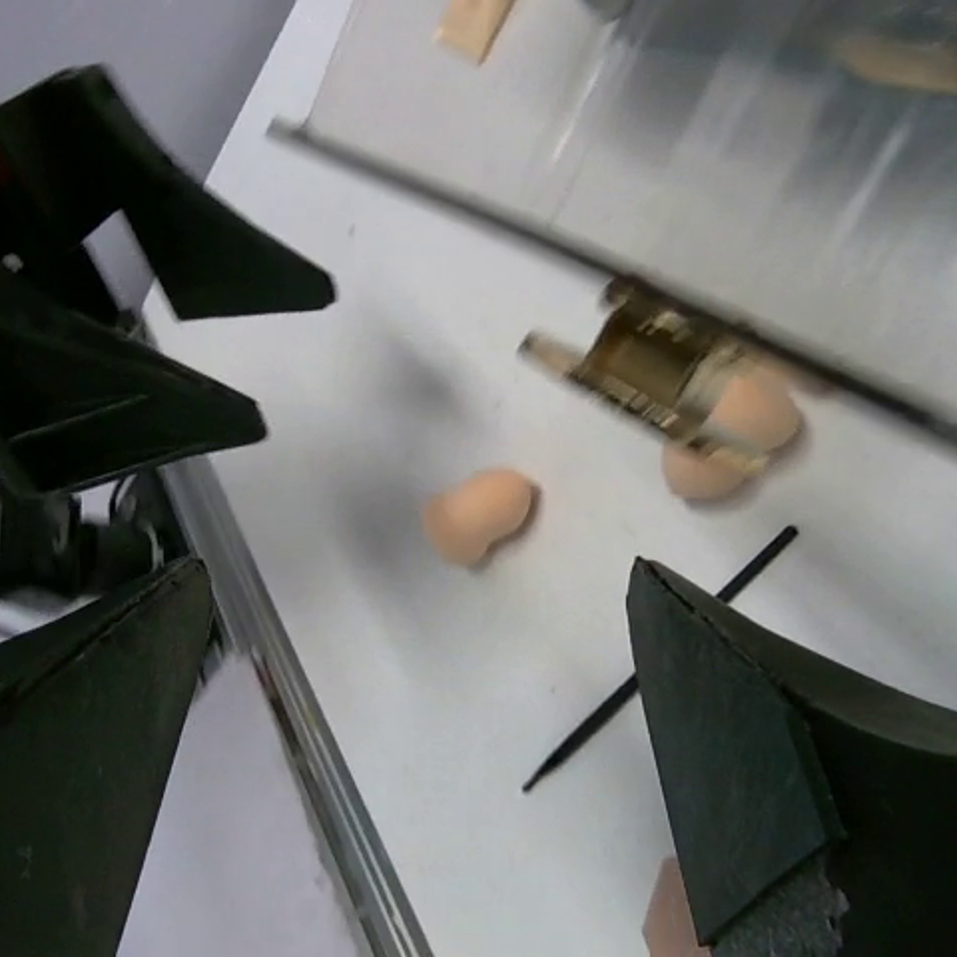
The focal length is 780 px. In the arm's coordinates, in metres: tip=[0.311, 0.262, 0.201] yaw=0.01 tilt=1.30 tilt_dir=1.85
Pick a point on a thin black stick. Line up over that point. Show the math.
Thin black stick: at (581, 736)
Spot straight below the gripper: (789, 653)
Gap right in the image ≈ -0.091 m
Gap up in the image ≈ -0.029 m
Image right, in the arm's axes = (cos(yaw), sin(yaw)) = (cos(0.01), sin(0.01)) = (1.000, 0.010)
Image up, in the arm's axes = (-sin(yaw), cos(yaw)) = (-0.010, 1.000)
Move = gap right · image right + gap up · image up = -0.091 · (1.000, 0.010) + (-0.029) · (-0.010, 1.000) = (-0.091, -0.030) m
New position = tip + move = (0.311, 0.262) + (-0.091, -0.030) = (0.220, 0.232) m
Distance to move = √((-0.091)² + (-0.030)²) = 0.096 m
Lined up to begin with (within 0.02 m)? 0.096 ≥ 0.02, so no
